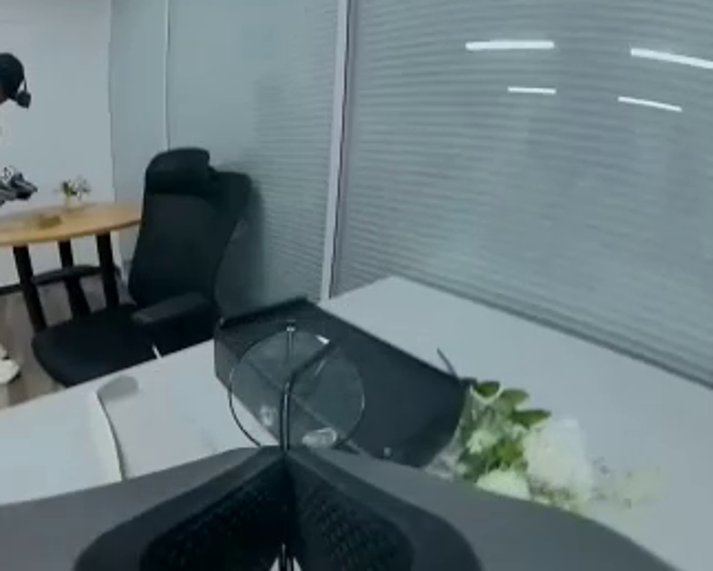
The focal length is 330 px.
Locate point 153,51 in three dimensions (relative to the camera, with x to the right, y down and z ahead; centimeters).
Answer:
(-101.2, -126.2, 133.1)

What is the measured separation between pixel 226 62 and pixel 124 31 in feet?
4.468

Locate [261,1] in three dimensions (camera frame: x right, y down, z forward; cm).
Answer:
(-26.8, -94.6, 87.2)

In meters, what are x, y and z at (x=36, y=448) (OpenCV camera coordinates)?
(-0.296, 0.162, 0.208)

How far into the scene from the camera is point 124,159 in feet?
6.024

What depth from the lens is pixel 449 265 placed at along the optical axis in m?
0.761

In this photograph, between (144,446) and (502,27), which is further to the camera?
(502,27)

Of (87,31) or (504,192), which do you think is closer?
(504,192)

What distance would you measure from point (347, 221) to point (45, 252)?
268.2 centimetres

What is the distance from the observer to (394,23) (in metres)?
0.676

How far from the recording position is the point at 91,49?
1.649 metres

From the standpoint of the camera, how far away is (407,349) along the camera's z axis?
0.498 metres

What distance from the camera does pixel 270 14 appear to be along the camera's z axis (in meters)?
0.868

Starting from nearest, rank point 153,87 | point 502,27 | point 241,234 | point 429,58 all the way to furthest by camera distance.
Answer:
point 502,27 < point 429,58 < point 241,234 < point 153,87

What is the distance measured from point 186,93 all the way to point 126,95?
0.888m

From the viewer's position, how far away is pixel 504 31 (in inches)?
21.97

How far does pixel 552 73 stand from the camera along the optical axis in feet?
1.754

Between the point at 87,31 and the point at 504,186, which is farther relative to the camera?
the point at 87,31

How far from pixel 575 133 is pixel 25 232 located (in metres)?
1.751

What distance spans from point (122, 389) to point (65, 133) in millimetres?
2619

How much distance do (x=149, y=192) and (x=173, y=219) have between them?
0.615 feet

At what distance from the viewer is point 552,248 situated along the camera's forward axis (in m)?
0.620

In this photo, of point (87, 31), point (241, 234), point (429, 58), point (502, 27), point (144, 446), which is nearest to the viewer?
point (144, 446)
